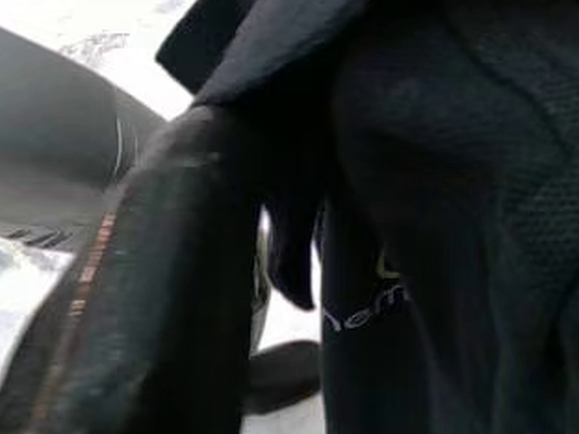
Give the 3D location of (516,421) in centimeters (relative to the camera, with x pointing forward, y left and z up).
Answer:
(7.6, -2.3, -2.0)

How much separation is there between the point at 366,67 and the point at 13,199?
0.284 m

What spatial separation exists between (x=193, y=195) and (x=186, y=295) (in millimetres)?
11

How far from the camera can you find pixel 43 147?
318mm

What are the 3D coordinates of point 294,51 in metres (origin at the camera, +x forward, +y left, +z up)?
(0.077, 0.000, 0.017)

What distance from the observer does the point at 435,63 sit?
7.1cm

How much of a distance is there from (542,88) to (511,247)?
15mm

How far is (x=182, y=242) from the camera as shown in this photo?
6.6 centimetres

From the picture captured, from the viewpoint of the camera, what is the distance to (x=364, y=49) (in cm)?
7.7

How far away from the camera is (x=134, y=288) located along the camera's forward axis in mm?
62

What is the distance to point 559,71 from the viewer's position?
0.220ft

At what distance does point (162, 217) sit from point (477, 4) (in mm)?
36

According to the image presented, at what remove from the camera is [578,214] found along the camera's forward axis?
0.065 meters

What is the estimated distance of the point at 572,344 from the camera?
0.066 m

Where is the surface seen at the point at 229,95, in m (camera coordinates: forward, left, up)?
(0.082, 0.007, 0.013)

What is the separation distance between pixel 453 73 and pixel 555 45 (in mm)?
10

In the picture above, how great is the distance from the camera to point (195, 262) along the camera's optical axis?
66 millimetres
